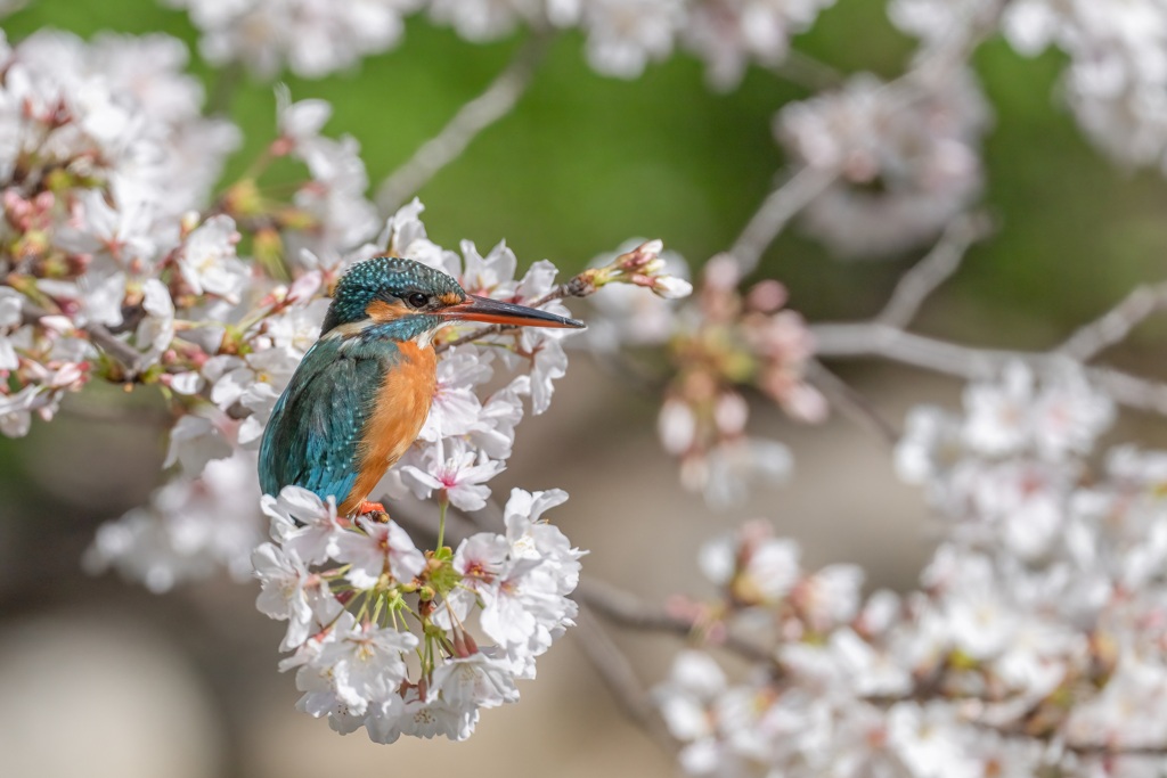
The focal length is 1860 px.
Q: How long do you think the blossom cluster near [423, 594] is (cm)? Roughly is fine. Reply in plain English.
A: Judging from the image, the blossom cluster near [423, 594] is about 8 centimetres long.
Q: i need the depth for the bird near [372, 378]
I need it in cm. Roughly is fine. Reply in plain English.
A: Measured from the camera, the bird near [372, 378] is 48 centimetres away.
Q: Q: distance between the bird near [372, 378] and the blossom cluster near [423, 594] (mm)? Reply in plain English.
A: The estimated distance from the blossom cluster near [423, 594] to the bird near [372, 378] is 57 millimetres.
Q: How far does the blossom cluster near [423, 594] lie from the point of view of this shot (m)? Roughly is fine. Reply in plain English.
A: Measured from the camera, the blossom cluster near [423, 594] is 0.46 metres away.
